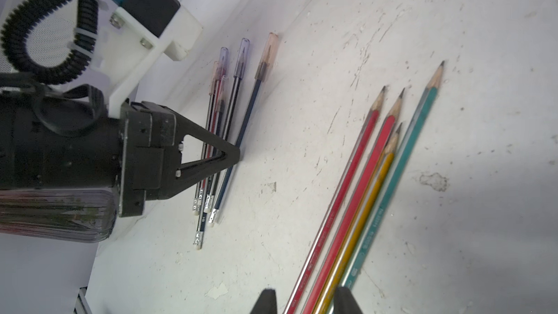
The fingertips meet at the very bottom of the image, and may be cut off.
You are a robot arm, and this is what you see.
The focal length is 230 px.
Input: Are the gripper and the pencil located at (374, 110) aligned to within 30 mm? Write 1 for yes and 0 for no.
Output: 0
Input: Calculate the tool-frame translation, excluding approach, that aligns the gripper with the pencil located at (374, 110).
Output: right by 2 in; up by 2 in
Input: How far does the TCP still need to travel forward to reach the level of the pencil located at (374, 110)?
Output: 4 in
